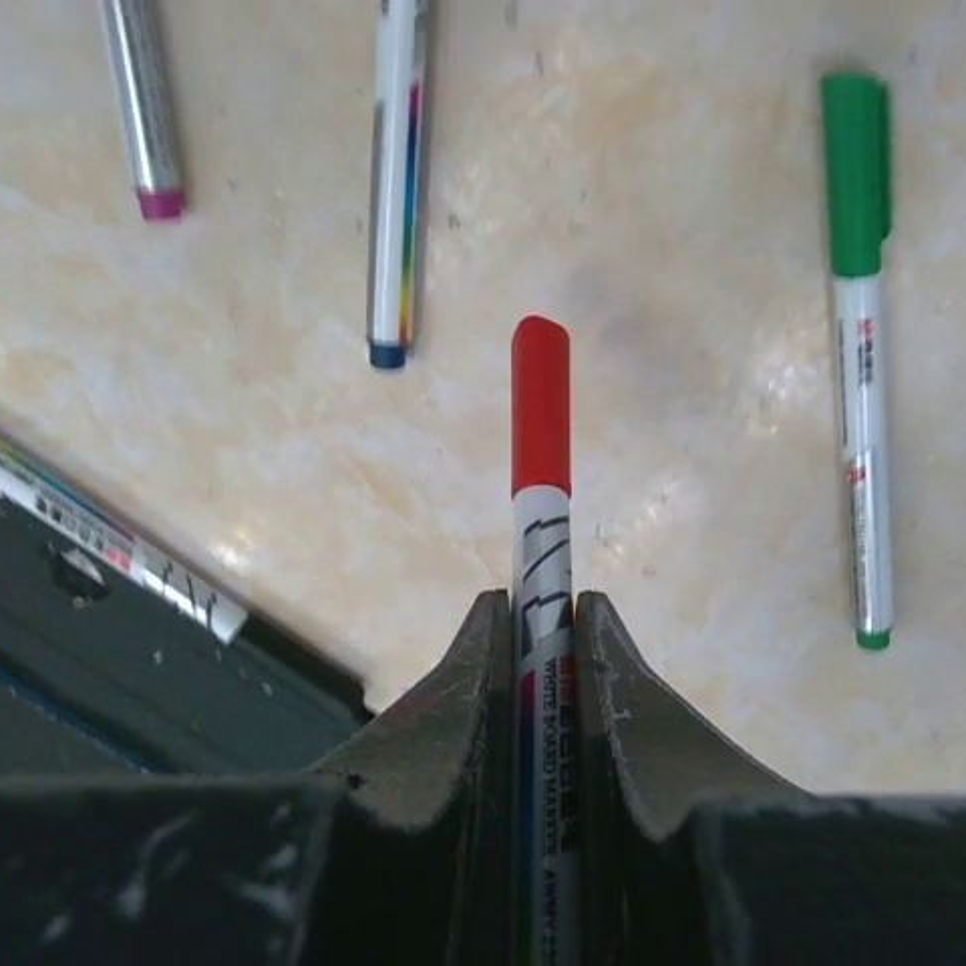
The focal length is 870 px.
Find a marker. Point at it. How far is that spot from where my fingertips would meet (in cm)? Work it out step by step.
Where the fingertips would meet: at (552, 609), depth ≈ 14.9 cm
Marker: at (856, 99), depth ≈ 17.5 cm
Ahead = object depth - fingertip depth = 17.5 - 14.9 = 2.6 cm
Right of the fingertips ≈ 6.1 cm
Down from the fingertips ≈ -9.9 cm
Total distance = √(ahead² + right² + down²) = √(2.6² + 6.1² + (-9.9)²) = 11.9 cm
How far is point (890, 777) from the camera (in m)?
0.260
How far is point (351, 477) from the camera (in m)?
0.233
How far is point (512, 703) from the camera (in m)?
0.092
